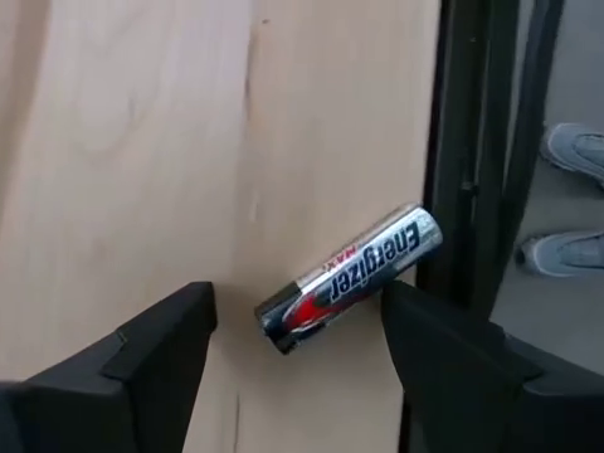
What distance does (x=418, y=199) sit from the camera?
109 millimetres

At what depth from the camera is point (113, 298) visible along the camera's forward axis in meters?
0.100

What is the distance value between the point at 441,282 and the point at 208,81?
7.9 centimetres

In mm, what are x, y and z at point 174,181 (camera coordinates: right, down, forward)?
(-33, -11, 101)

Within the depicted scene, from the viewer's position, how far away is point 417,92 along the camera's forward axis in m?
0.109

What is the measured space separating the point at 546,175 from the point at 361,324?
63 mm

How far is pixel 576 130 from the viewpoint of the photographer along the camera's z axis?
0.113 metres

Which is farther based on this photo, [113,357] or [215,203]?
[215,203]

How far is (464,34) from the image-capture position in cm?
10.8

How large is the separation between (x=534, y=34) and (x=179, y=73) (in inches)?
3.62

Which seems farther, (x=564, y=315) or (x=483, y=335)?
(x=564, y=315)

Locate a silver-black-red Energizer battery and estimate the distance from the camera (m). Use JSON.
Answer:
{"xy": [349, 277], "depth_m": 0.102}

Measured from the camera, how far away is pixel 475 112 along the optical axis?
0.354ft

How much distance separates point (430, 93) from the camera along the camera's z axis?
0.108m

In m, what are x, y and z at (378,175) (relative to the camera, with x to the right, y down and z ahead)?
(0.019, -0.013, 0.108)

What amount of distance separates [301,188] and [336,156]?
1.2 cm

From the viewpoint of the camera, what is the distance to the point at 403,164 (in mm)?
109

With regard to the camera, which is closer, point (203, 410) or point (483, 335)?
point (483, 335)
